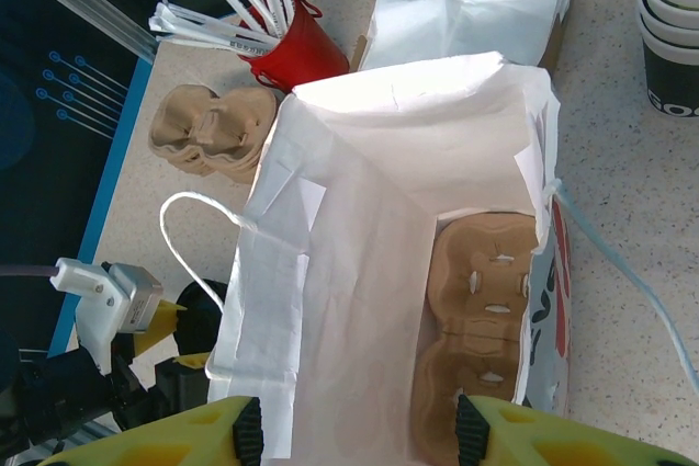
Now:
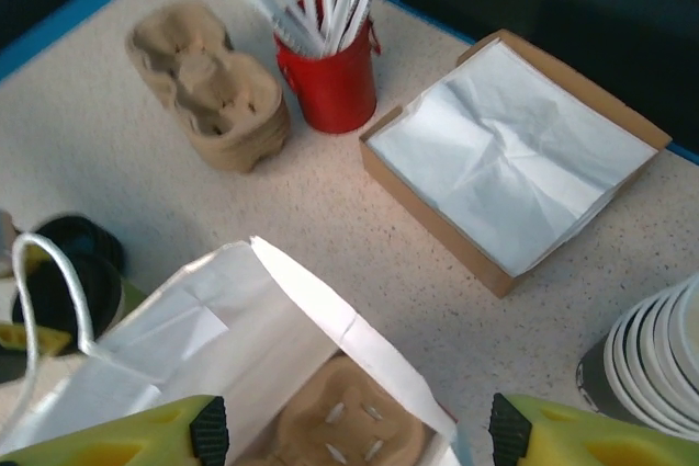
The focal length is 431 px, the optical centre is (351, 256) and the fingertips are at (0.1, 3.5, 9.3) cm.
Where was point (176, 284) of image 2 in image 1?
[267, 156]
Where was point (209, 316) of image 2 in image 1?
[307, 183]
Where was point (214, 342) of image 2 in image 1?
[325, 211]
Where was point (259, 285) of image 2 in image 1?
[328, 148]
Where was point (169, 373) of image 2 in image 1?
[307, 243]
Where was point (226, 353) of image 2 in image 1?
[340, 224]
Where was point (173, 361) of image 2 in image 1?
[303, 230]
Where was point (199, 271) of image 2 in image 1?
[276, 141]
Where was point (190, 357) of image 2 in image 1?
[313, 228]
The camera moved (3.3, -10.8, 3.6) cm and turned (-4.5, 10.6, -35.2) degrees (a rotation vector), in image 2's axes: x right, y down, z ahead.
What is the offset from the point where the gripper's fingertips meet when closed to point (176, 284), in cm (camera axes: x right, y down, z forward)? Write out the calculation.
Same point in image 1: (267, 156)
Lens distortion: small
With the camera's turn undone = (267, 156) rotated by (4.5, -10.6, 35.2) degrees = (273, 60)
Shift in y = 60 - 284 = -224 px
Pixels from centre = 60 - 256 = -196 px
Depth = (focal length × move down - pixels from centre × move ahead) / shift = (431 × (-10.8) - (-196) × 3.6) / (-224) = (-4654.8 - (-705.6)) / (-224) = -3949.2 / (-224) = 17.6 cm
Right of the camera = (x - centre x) × depth / focal length = (176 - 351) × 17.6 / 431 = -7.1 cm
Down from the camera = (y - centre y) × depth / focal length = (284 - 256) × 17.6 / 431 = 1.1 cm
Offset = (right, down, depth) - fingertips = (-7.1, 1.1, 17.6) - (0.1, 3.5, 9.3) = (-7.2, -2.4, 8.3) cm
Is that point where the fingertips would close? no
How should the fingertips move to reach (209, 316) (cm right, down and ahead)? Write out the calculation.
Same point in image 1: (307, 183)
Lens distortion: small
With the camera's turn undone = (307, 183) rotated by (4.5, -10.6, 35.2) degrees = (291, 110)
Shift in y = 110 - 316 = -206 px
Pixels from centre = 110 - 256 = -146 px
Depth = (focal length × move down - pixels from centre × move ahead) / shift = (431 × (-10.8) - (-146) × 3.6) / (-206) = (-4654.8 - (-525.6)) / (-206) = -4129.2 / (-206) = 20.0 cm
Right of the camera = (x - centre x) × depth / focal length = (209 - 351) × 20.0 / 431 = -6.6 cm
Down from the camera = (y - centre y) × depth / focal length = (316 - 256) × 20.0 / 431 = 2.8 cm
Offset = (right, down, depth) - fingertips = (-6.6, 2.8, 20.0) - (0.1, 3.5, 9.3) = (-6.7, -0.7, 10.7) cm
Is that point where the fingertips would close? no
